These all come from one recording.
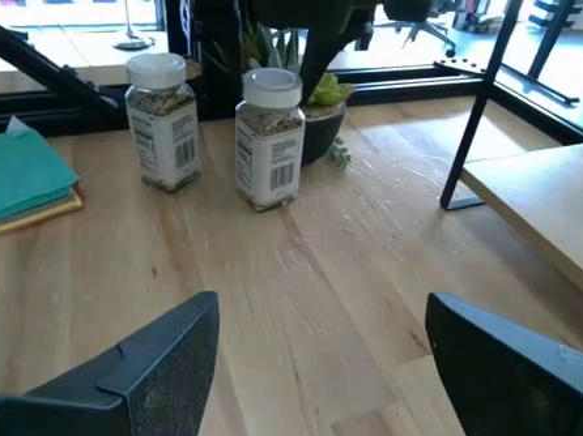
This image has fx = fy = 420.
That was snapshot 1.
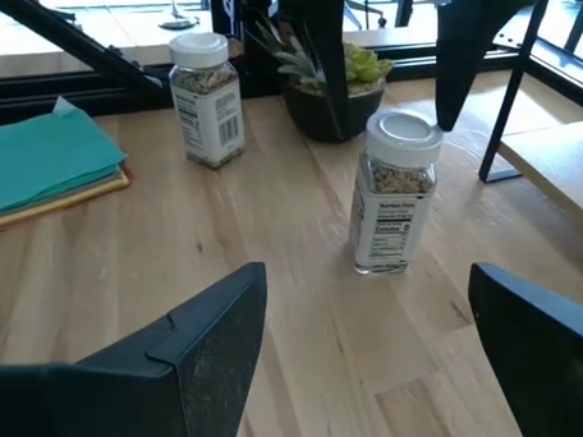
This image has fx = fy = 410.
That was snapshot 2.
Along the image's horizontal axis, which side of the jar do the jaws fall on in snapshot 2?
left
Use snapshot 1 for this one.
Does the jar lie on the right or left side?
left
